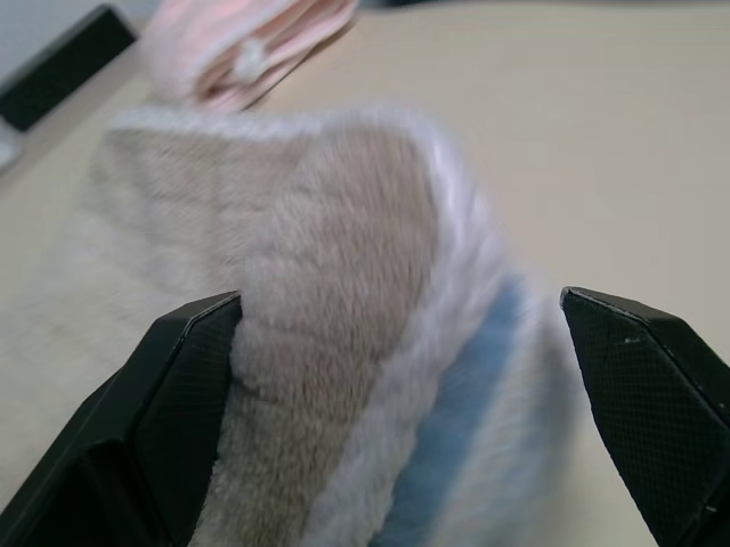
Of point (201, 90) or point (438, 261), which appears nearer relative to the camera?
point (438, 261)

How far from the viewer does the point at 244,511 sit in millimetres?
82

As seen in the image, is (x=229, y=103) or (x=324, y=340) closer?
(x=324, y=340)

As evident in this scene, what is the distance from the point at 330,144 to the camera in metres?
0.09

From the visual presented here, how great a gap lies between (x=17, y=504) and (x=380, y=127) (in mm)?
79

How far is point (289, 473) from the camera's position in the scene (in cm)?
8.0

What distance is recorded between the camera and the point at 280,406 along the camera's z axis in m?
0.08

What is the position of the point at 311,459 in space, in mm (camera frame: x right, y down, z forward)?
(-8, 32, 79)

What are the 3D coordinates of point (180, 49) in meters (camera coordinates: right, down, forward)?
(-0.118, -0.148, 0.294)

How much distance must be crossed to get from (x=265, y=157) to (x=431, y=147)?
4.8cm

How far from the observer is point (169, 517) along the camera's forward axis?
0.06 meters

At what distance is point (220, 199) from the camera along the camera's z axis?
0.12 meters

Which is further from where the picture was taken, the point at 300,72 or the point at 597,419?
the point at 300,72

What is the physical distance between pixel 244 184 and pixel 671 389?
9.7 cm

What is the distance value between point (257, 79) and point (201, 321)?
274 millimetres

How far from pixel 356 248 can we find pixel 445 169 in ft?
0.07

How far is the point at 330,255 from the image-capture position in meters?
0.09

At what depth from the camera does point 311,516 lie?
0.253 ft

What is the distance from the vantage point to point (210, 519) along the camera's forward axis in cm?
8.4

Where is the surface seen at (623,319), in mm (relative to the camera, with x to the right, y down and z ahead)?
(46, 8, 78)

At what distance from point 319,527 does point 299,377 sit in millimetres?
25
